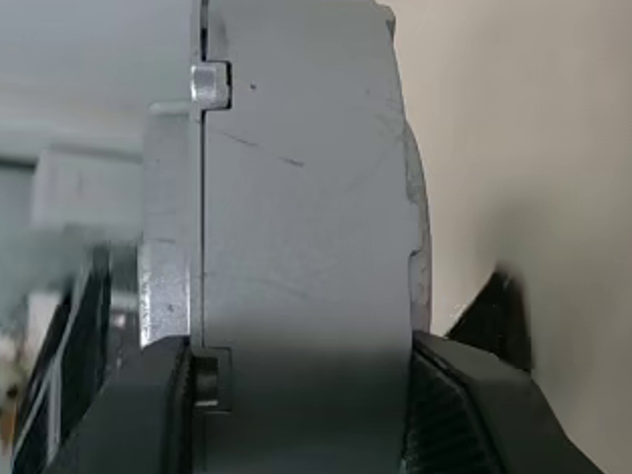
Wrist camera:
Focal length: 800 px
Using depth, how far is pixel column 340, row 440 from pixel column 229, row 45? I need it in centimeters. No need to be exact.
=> 5
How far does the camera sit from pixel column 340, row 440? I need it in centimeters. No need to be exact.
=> 9
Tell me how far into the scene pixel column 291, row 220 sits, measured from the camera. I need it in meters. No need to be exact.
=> 0.09
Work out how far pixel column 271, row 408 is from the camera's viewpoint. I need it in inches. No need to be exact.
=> 4
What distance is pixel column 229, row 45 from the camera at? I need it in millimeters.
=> 103
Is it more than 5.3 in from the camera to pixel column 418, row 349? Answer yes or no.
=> no
